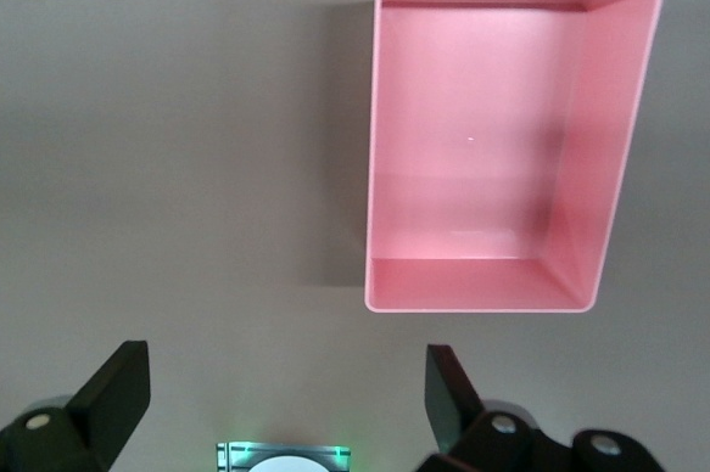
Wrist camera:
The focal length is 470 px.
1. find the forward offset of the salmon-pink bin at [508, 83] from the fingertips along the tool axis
about 0.360 m
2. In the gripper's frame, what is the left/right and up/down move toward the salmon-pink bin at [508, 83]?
0.215 m right, 0.126 m up
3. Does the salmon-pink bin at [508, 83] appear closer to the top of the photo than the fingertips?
yes
